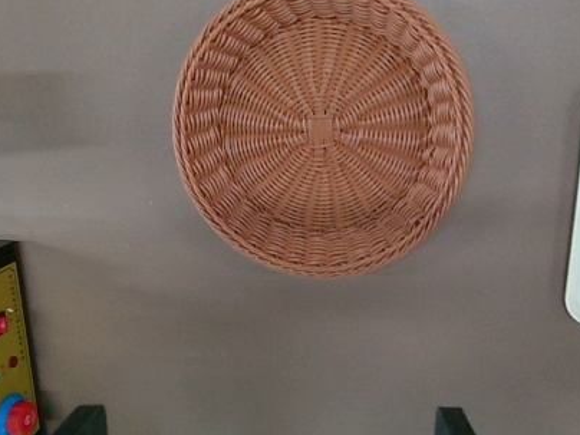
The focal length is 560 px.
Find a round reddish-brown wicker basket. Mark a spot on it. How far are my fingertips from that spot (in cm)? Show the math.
Where the fingertips would meet: at (275, 415), depth ~ 16.3 cm
Round reddish-brown wicker basket: at (323, 125), depth ~ 57.5 cm
Ahead = object depth - fingertip depth = 57.5 - 16.3 = 41.2 cm
Right of the fingertips ~ 1.9 cm
Down from the fingertips ~ -16.8 cm
Straight-line distance = sqrt(ahead**2 + right**2 + down**2) = sqrt(41.2**2 + 1.9**2 + (-16.8)**2) = 44.5 cm
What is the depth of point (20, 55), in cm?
60.2
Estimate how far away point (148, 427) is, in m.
0.72
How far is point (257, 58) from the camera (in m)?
0.56
